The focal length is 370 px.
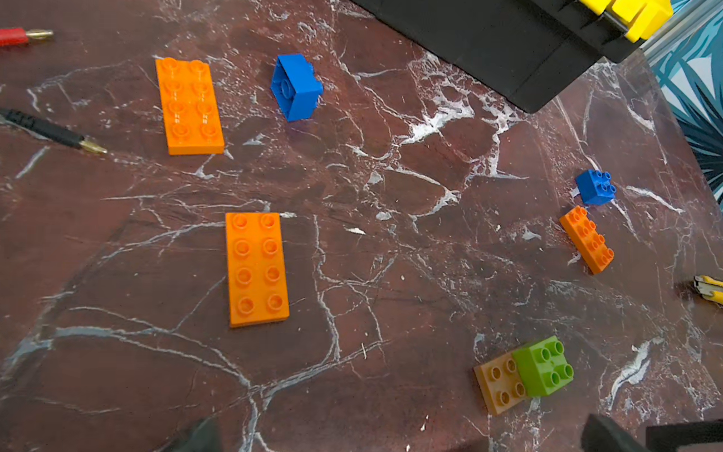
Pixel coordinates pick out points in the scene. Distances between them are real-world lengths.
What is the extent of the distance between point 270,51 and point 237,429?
0.26 meters

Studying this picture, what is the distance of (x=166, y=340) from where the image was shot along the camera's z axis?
21.0cm

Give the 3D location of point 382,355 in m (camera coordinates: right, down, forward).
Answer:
(0.015, 0.080, 0.249)

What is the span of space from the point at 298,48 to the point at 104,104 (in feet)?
0.49

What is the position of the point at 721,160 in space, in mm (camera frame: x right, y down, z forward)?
(632, -107, 591)

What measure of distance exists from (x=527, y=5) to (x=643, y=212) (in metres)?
0.30

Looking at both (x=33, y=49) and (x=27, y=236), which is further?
(x=33, y=49)

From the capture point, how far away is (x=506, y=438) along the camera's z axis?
0.26 metres

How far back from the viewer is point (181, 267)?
22.6 cm

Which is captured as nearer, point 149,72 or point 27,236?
point 27,236

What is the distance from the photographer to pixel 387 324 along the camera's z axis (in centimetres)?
25.9

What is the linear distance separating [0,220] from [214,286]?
0.337 feet

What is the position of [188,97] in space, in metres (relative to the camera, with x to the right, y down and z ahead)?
(-0.112, -0.079, 0.258)

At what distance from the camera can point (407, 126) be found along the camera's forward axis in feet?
1.12

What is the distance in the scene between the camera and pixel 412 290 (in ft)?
0.91

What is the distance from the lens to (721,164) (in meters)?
0.59

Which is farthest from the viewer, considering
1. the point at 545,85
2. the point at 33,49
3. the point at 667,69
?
the point at 667,69

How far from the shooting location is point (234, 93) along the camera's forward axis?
0.28 meters

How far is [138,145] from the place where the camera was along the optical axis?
0.24 meters

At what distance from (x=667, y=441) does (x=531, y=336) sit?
0.370 feet

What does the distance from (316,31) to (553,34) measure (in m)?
0.22

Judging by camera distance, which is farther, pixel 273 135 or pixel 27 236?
pixel 273 135

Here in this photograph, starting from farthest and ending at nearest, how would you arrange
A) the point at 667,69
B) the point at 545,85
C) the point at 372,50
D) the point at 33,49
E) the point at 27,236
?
the point at 667,69
the point at 545,85
the point at 372,50
the point at 33,49
the point at 27,236
